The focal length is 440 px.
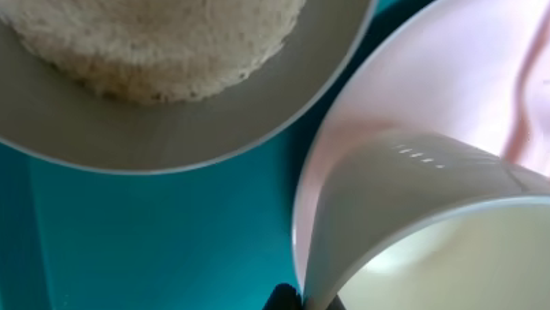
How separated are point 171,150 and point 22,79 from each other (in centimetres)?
4.7

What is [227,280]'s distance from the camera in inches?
7.42

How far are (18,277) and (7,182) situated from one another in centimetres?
3.8

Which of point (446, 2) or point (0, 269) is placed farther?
point (0, 269)

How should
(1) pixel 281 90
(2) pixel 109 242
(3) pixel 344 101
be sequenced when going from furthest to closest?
(2) pixel 109 242 > (3) pixel 344 101 > (1) pixel 281 90

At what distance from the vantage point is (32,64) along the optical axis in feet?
0.435

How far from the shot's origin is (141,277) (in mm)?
185

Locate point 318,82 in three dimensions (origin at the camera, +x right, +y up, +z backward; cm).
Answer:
(1.1, 1.9, -11.3)

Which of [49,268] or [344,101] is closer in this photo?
[344,101]

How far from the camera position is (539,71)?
0.525 ft

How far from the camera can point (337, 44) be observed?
4.48 inches

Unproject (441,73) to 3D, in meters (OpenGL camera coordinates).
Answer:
(0.060, 0.030, -0.157)

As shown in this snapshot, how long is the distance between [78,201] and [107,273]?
0.110 feet

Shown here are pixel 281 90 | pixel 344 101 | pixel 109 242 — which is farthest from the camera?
pixel 109 242

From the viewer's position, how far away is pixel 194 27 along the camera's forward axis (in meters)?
0.134

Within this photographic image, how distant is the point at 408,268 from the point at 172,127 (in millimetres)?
88

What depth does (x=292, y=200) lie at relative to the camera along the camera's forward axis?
0.576 ft

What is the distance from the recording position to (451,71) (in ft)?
0.515

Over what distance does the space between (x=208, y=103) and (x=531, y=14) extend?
0.116 m

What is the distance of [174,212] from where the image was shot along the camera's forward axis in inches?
6.86

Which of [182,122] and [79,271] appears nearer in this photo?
[182,122]

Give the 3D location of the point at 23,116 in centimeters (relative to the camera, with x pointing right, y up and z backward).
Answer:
(-6.7, 1.0, -12.2)

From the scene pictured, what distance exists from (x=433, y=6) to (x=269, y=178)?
0.084 meters
